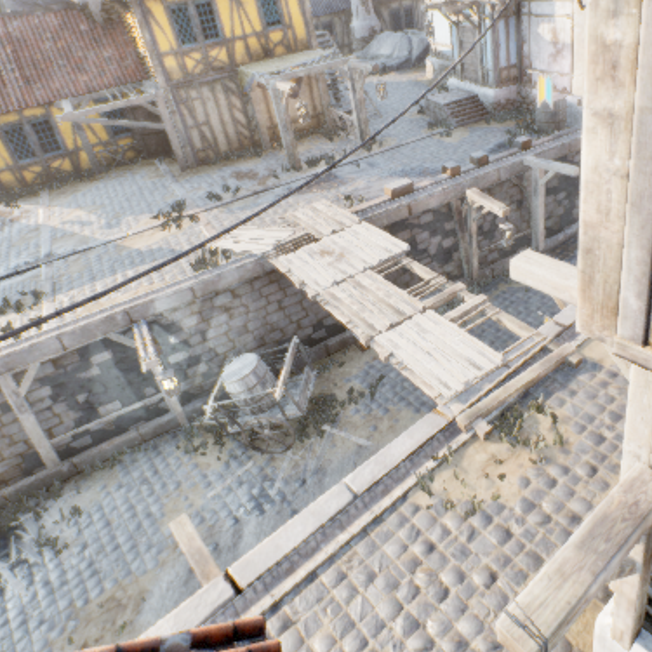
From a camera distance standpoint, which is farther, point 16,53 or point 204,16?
point 16,53

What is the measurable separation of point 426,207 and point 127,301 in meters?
7.94

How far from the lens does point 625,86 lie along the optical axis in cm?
238

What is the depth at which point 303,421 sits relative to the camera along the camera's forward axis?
1362 cm

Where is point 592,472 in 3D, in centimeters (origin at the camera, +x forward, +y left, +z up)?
(716, -353, -190)

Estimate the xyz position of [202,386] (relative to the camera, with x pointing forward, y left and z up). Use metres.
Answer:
(14.76, 2.96, -1.42)

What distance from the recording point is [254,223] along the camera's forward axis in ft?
51.7

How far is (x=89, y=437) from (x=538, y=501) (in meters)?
10.8

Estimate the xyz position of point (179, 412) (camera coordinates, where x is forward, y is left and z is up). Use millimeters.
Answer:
(14501, 3421, -2006)

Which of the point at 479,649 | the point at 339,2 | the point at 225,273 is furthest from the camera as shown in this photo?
the point at 339,2

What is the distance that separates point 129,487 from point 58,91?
48.6ft

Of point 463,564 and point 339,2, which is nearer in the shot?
point 463,564

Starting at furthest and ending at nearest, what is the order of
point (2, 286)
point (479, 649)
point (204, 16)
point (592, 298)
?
point (204, 16) → point (2, 286) → point (479, 649) → point (592, 298)

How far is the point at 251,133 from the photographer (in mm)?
20899

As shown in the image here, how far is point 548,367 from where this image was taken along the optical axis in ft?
28.0

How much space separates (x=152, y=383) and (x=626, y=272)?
12.8 meters

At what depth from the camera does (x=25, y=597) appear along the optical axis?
39.3 feet

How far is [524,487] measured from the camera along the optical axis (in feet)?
23.8

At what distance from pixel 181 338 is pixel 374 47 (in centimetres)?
2350

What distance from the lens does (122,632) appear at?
10.9 meters

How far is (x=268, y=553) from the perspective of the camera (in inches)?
288

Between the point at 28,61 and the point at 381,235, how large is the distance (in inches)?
628

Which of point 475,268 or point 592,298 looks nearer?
point 592,298
